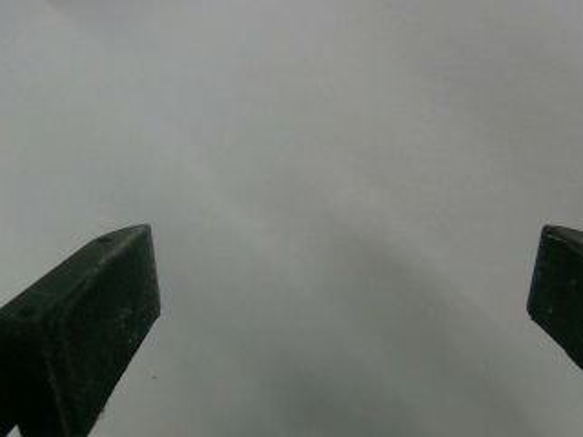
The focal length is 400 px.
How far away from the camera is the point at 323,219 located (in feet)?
0.473

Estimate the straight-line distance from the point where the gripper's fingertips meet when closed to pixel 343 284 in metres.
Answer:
0.034

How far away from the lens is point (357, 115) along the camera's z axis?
0.146m

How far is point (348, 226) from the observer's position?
0.143 m

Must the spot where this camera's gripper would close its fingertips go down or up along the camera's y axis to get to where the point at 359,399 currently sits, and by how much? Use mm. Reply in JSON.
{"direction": "down", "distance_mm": 57}

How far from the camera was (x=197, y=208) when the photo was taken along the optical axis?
148 millimetres

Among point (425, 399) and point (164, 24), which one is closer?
point (425, 399)

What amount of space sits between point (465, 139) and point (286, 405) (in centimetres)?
11.5

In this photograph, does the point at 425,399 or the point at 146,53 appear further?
the point at 146,53

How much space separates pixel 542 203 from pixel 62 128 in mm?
181

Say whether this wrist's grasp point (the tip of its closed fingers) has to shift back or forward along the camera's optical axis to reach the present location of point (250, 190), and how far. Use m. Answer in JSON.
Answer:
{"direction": "forward", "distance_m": 0.036}

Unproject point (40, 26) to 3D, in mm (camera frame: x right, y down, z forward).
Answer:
(-99, -76, 161)

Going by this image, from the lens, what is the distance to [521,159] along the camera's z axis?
139mm

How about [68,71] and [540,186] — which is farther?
[68,71]

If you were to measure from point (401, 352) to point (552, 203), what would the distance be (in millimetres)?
76

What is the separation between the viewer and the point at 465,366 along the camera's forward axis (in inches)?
5.32

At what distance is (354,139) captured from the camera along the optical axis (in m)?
0.146

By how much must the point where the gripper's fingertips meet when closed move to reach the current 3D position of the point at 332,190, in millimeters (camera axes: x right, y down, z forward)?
(1, -17, 33)

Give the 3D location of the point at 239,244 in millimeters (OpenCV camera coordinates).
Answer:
(-19, 10, 146)

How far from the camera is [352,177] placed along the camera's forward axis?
0.474ft

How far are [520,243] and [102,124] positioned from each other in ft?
0.528

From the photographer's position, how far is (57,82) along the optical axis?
0.519 ft

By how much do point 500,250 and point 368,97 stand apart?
0.073m

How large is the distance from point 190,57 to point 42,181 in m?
0.073

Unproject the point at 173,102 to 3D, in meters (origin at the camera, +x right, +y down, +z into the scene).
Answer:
(-0.045, -0.044, 0.153)
